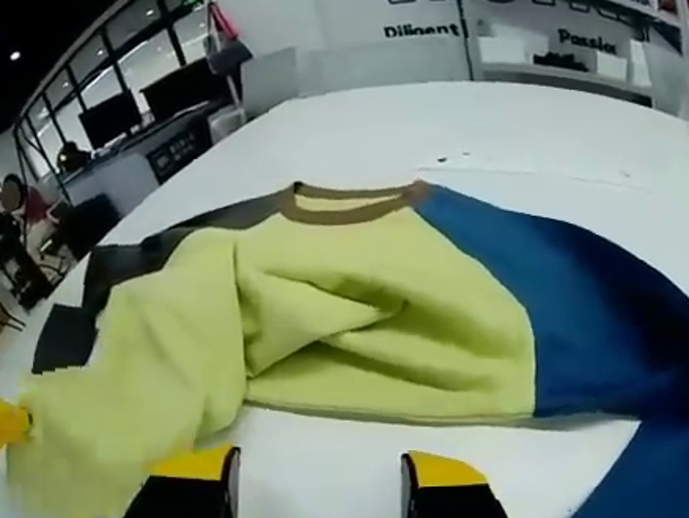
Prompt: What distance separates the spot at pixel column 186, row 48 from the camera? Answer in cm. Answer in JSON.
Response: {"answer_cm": 268.0}

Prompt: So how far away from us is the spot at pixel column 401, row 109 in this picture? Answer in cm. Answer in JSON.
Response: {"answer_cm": 56.0}

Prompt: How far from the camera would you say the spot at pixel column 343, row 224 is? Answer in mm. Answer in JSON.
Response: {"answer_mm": 262}

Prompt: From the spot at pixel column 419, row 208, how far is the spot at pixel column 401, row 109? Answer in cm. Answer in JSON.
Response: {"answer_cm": 38.7}

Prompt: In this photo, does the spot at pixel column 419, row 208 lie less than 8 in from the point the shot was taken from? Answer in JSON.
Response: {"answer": false}

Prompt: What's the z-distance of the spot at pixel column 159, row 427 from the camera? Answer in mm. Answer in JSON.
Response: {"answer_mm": 114}

